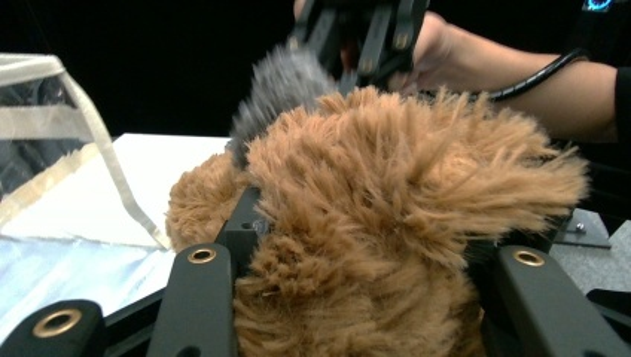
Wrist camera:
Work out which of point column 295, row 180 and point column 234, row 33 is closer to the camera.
point column 295, row 180
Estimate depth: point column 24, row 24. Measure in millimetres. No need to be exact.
1186
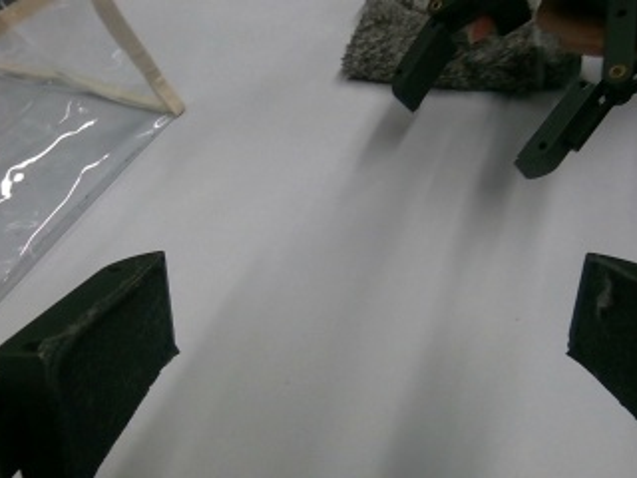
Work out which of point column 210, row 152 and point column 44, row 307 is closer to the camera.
point column 44, row 307
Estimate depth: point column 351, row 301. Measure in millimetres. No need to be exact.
210
